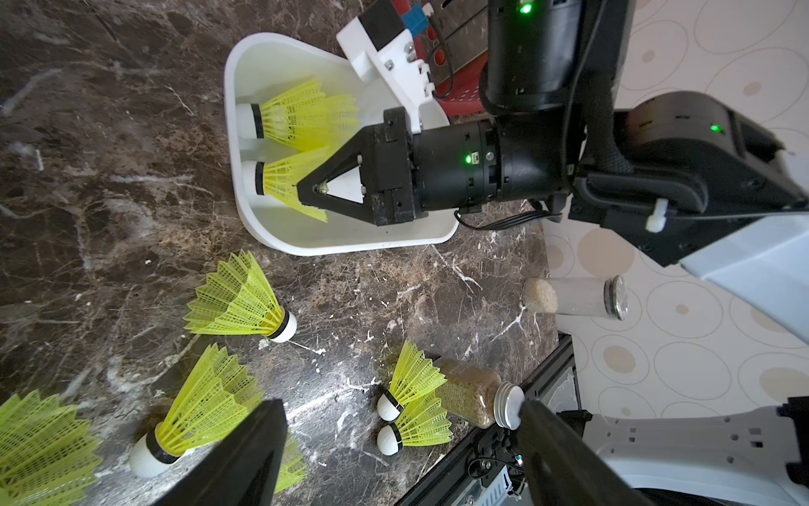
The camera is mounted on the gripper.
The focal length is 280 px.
**Question:** How far is the shuttlecock @ column 417, row 380 laterally from where the fingertips are?
**Answer:** For the shuttlecock @ column 417, row 380: 0.019 m right.

**Question:** How far is the spice jar @ column 484, row 399 laterally from where the fingertips are?
**Answer:** For the spice jar @ column 484, row 399: 0.093 m right.

**Question:** With 0.07 m more along my pointing direction, would I still be short of the spice jar @ column 484, row 399?
**Answer:** Yes.

